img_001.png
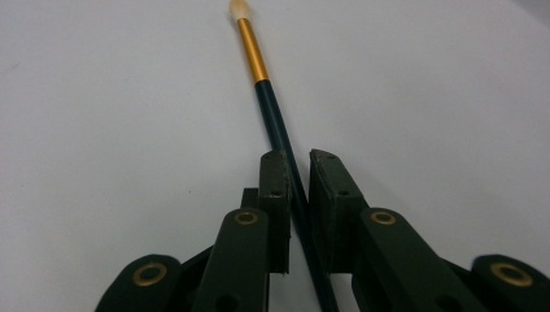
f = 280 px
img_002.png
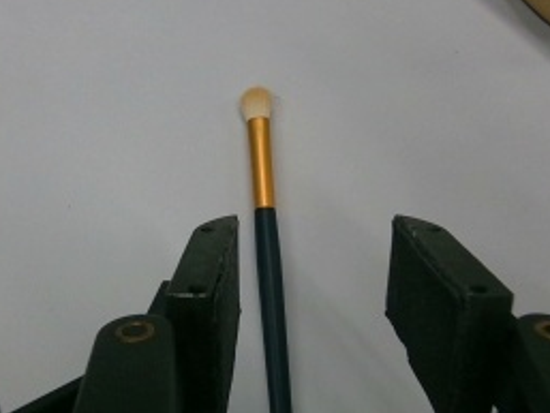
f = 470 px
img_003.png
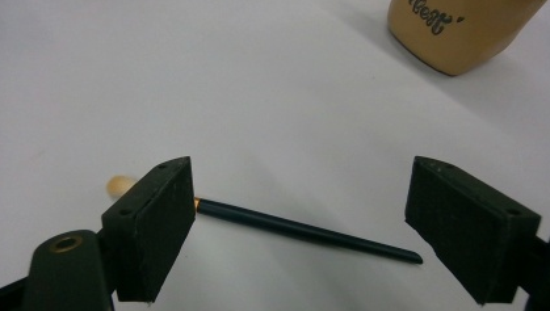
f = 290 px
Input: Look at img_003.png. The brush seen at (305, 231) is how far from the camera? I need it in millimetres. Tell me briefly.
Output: Depth: 136 millimeters.
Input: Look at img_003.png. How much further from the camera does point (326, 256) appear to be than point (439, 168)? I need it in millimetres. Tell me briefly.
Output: Approximately 49 millimeters.
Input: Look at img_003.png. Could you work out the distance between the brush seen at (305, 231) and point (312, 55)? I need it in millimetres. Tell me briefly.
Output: Straight line: 129 millimeters.
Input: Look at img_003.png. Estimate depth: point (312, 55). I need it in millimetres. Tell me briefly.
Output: Point (312, 55) sits about 206 millimeters away.
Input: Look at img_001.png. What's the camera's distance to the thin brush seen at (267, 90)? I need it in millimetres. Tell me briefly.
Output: Somewhere near 121 millimeters.
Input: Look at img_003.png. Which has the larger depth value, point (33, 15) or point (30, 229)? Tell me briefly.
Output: Point (33, 15) is more distant.
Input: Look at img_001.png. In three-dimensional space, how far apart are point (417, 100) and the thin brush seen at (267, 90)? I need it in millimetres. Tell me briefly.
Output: 67 millimeters or so.
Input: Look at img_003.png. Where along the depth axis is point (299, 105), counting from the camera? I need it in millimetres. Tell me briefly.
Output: Depth: 181 millimeters.
